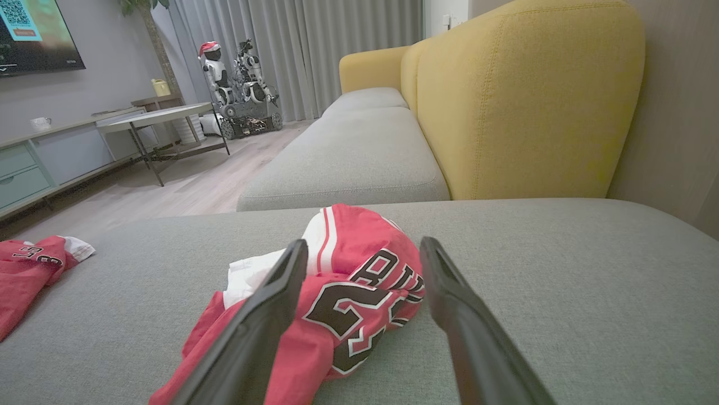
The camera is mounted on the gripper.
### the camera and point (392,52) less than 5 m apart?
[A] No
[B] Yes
[B]

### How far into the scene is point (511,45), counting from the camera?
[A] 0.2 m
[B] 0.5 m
[B]

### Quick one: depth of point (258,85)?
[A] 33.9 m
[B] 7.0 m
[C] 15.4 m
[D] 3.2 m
[D]

